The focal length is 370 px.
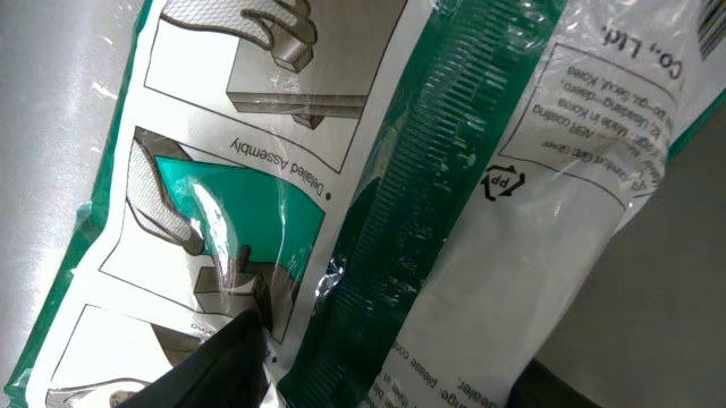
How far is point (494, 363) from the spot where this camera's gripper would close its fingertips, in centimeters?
3.7

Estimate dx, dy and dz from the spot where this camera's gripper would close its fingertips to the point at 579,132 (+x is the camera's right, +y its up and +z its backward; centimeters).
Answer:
(4.3, 4.8, 2.3)

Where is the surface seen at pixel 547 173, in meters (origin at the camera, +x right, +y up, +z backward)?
(0.036, 0.006, -0.074)

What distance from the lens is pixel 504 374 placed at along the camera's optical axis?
6.9 centimetres

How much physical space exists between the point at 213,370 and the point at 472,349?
1.89 inches

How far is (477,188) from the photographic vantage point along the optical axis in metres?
0.077

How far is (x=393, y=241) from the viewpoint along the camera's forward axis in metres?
0.081

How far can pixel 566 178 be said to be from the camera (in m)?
0.073

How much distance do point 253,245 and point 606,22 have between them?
9.1 cm

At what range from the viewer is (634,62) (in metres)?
0.073

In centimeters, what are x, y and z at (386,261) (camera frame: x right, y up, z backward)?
(0.4, -1.3, -8.2)

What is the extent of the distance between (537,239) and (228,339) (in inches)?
2.59

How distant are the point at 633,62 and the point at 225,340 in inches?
3.94

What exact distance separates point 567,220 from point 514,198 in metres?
0.011

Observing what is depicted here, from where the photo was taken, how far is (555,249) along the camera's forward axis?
0.071 m

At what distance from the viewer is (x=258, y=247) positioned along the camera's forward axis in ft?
0.305

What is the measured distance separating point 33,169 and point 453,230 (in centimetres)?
10.8

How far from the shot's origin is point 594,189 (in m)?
0.071

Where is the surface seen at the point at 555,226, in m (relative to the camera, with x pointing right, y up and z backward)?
(0.037, -0.004, -0.072)

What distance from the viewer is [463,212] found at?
7.8 centimetres
